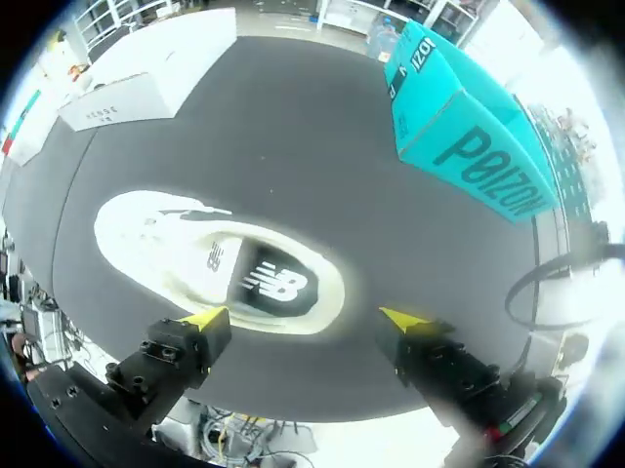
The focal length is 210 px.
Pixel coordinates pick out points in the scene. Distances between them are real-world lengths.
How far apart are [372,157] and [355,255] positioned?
145 millimetres

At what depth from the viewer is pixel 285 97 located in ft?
0.891

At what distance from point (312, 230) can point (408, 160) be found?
0.187 m

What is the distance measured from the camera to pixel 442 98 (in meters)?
0.155

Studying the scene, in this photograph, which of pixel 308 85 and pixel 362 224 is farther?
pixel 308 85

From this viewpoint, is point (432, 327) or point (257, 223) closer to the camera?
point (432, 327)

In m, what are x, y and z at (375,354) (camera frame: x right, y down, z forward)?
(0.088, 0.152, 0.220)

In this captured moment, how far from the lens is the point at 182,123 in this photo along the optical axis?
0.787ft

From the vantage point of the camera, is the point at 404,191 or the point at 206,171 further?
the point at 404,191

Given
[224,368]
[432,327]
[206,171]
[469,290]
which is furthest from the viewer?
[469,290]

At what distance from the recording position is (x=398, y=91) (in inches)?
10.40

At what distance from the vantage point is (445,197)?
0.281 m

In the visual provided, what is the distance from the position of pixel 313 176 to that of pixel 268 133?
0.299 ft

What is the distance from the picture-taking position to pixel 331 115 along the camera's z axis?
276 millimetres

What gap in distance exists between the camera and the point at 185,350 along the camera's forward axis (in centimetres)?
6.2

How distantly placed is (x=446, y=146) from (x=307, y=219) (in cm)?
21.7

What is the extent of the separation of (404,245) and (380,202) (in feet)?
0.217

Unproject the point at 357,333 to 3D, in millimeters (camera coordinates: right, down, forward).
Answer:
(62, 119, 222)

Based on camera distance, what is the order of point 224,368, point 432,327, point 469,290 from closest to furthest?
point 432,327, point 224,368, point 469,290

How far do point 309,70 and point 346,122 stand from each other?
14.7 centimetres

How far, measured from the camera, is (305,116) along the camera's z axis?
0.268 meters

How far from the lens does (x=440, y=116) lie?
0.562ft

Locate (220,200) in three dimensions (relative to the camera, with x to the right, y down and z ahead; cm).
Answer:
(-10.2, -4.2, 22.8)
